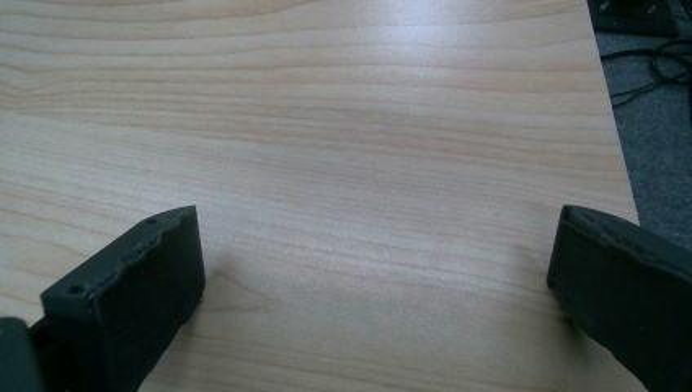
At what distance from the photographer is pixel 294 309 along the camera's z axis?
0.309ft

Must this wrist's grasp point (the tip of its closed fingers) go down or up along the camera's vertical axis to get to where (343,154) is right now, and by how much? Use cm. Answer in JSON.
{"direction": "up", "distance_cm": 2.0}

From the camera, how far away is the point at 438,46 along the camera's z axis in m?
0.14

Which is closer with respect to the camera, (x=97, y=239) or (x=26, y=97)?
(x=97, y=239)

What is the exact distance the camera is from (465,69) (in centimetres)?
13.1

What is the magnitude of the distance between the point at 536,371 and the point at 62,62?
0.19m

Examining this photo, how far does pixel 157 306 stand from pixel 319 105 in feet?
0.27

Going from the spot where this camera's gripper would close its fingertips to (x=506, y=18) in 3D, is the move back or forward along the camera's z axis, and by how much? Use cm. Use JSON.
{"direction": "forward", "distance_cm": 3.0}

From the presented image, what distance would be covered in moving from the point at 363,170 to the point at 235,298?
5.3 cm

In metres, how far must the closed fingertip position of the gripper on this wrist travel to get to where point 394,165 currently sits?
0.02

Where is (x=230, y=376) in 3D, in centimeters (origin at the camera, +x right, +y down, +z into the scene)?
(-2.8, 4.5, 8.8)

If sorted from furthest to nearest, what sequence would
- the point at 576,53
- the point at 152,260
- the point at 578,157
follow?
the point at 576,53, the point at 578,157, the point at 152,260

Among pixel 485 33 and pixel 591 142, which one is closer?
pixel 591 142

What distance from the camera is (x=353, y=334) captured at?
9.1cm

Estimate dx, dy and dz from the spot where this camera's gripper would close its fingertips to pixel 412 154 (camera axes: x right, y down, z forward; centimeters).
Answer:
(1.3, -2.0, 0.2)

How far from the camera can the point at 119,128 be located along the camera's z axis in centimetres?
12.0

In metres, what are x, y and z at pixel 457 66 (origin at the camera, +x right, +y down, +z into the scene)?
(0.042, -0.048, 0.132)

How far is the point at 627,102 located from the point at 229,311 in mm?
1078

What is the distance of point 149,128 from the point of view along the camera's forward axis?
12.0 cm

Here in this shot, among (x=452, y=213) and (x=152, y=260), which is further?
(x=452, y=213)

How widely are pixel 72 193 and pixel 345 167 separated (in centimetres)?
8.5

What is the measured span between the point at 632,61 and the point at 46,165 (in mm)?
1202

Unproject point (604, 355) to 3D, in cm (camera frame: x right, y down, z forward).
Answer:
(6.5, 4.0, 8.8)

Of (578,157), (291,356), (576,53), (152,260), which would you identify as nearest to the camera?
(152,260)

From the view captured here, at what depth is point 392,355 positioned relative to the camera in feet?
0.29

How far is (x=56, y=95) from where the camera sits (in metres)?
0.13

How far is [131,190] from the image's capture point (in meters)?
0.11
